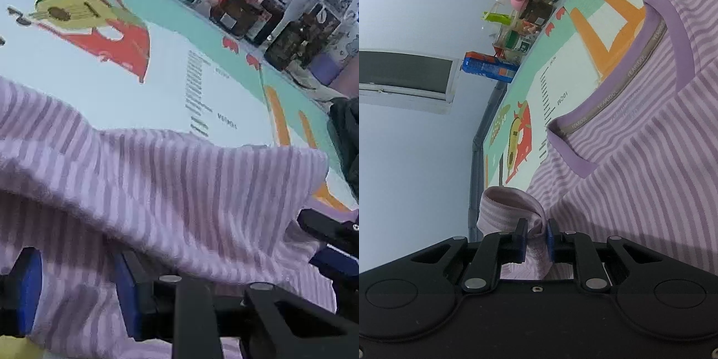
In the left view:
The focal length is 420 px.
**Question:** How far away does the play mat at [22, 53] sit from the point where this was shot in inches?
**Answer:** 11.6 inches.

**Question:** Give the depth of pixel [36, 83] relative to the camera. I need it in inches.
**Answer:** 11.1 inches.

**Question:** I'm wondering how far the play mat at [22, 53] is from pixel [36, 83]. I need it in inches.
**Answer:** 1.4 inches.

